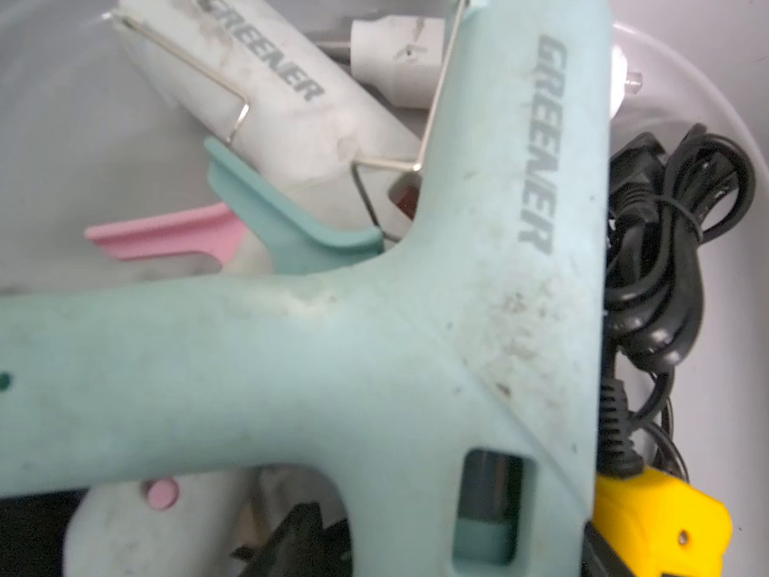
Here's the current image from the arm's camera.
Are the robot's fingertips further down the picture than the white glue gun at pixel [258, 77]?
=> Yes.
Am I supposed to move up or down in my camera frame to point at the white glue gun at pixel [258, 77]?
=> Up.
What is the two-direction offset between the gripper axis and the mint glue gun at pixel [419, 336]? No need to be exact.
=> Left by 0.00 meters; up by 0.05 meters.
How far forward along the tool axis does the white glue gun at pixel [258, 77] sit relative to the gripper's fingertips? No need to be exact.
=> 0.07 meters.
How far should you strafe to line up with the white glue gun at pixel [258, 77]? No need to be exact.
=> Left by 0.05 meters.
